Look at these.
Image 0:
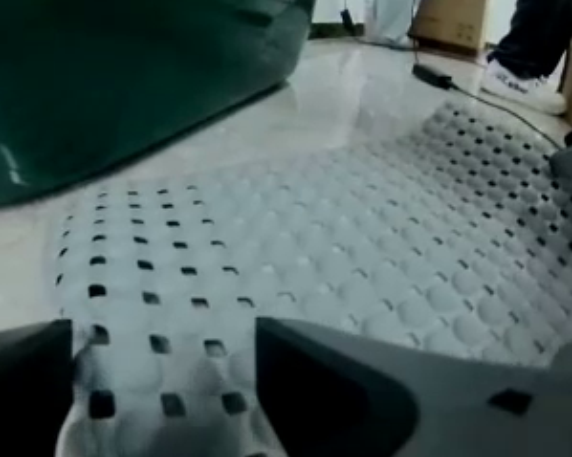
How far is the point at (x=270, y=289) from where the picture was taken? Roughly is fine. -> About 6in
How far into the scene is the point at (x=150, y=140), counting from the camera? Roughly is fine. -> About 11in
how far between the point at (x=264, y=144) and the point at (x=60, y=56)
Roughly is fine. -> About 10in
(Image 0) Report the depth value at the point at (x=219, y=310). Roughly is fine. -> About 5in
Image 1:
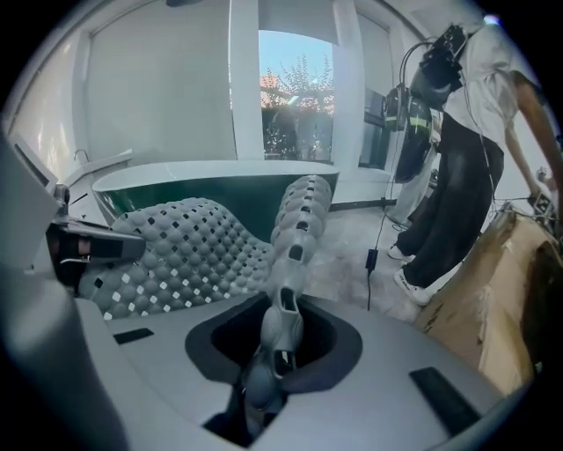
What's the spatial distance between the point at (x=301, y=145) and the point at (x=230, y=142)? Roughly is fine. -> About 28in
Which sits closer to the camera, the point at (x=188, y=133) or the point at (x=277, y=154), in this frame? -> The point at (x=188, y=133)
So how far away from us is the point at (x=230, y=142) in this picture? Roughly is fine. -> About 38in
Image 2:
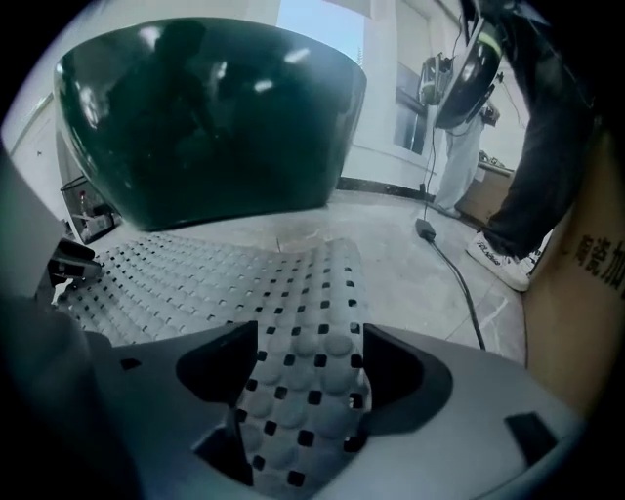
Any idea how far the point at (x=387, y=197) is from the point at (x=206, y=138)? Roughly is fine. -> About 45in
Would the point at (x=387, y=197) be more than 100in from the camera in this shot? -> No
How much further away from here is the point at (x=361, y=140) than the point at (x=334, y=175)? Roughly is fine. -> About 15in
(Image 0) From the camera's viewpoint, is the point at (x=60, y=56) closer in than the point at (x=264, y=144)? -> Yes
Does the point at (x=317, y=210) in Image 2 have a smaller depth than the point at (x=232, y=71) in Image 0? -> No
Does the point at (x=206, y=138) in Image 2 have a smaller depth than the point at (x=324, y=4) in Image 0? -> Yes
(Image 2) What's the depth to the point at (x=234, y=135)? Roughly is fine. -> About 11in
